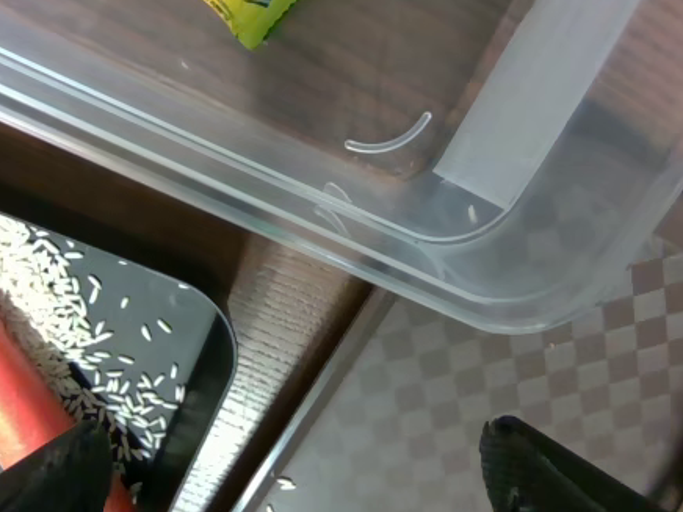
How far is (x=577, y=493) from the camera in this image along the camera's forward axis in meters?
0.069

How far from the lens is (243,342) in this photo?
19.7 centimetres

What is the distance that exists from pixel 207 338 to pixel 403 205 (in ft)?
0.294

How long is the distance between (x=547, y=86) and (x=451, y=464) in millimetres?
156

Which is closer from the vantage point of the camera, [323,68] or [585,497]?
[585,497]

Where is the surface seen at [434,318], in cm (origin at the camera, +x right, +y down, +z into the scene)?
(3.6, 2.4, 20.2)

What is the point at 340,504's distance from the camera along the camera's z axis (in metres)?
0.223

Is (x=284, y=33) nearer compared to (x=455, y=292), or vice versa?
(x=455, y=292)

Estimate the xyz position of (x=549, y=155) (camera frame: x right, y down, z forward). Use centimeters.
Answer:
(7.3, -3.6, 18.7)

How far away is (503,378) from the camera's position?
21.3 centimetres

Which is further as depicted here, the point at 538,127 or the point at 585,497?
the point at 538,127

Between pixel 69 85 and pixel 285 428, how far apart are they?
0.498 ft

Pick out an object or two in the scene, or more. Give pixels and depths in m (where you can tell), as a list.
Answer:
- clear tub (481, 251)
- green-yellow wrapper (248, 7): 0.146 m
- black tray (210, 359): 0.194 m

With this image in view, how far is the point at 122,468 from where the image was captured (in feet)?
0.673

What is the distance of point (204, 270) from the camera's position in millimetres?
187

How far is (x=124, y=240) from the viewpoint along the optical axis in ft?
0.589

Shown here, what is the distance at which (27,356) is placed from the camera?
0.183 metres

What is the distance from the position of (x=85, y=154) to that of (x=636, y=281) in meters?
0.211
